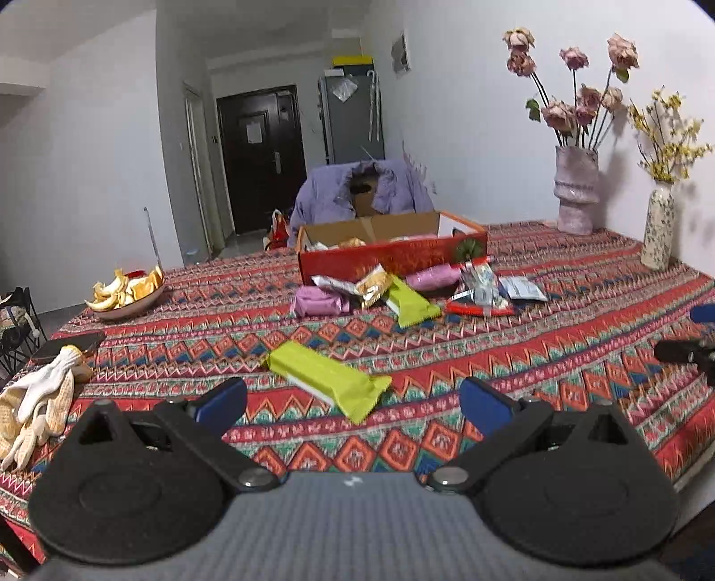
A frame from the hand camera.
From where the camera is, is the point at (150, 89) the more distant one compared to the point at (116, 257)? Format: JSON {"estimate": false}
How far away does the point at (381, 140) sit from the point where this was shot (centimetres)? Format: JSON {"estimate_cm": 299}
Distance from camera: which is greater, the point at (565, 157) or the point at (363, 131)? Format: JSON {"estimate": "point at (363, 131)"}
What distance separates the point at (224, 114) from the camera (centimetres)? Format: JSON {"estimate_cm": 405}
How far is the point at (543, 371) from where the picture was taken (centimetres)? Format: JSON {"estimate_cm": 30}
